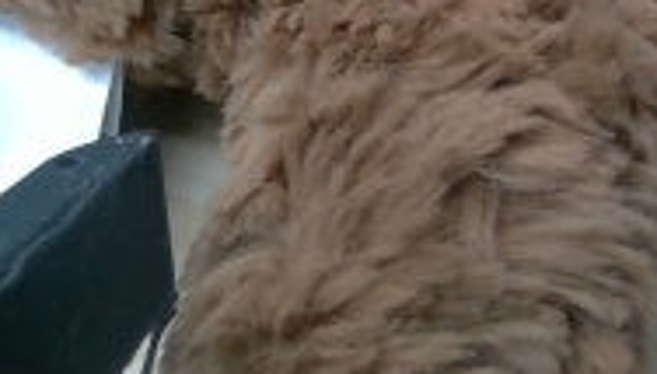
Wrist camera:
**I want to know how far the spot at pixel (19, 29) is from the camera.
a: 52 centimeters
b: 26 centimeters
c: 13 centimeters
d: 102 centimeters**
c

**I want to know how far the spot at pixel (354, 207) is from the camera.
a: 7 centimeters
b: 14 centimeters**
a

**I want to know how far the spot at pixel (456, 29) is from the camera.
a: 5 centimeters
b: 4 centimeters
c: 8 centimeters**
c

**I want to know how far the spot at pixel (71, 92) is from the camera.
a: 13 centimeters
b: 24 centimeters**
a

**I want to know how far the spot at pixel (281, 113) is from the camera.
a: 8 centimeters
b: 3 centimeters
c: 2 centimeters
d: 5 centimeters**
a

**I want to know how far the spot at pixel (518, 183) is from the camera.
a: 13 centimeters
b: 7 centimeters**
b

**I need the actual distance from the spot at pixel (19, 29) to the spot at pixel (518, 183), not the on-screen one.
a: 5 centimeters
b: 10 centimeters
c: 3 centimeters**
b

